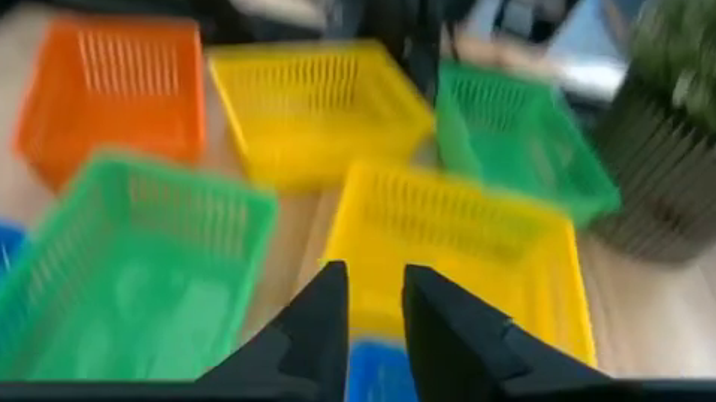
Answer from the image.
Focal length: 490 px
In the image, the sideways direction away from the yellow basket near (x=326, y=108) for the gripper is right.
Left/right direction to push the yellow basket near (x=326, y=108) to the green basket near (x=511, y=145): right.
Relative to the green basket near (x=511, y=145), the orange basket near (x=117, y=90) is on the left in the image.
